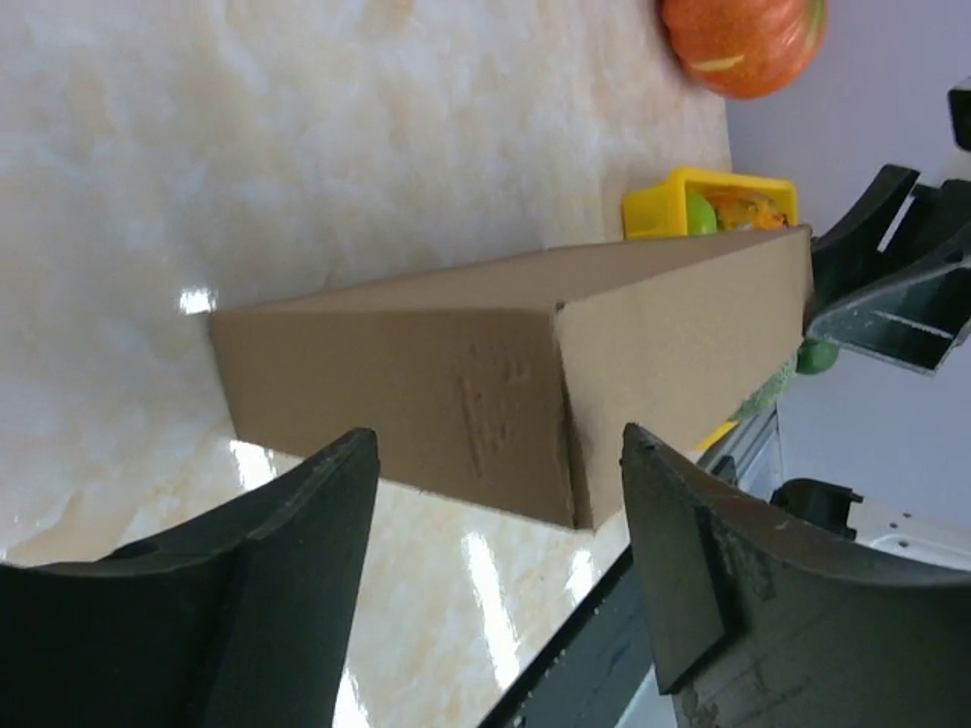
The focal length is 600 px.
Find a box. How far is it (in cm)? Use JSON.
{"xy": [496, 375], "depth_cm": 15.6}
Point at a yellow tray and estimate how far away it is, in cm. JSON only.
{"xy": [656, 213], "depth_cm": 50.9}
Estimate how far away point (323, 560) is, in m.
0.105
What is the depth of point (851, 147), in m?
0.726
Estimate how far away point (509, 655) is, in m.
0.420
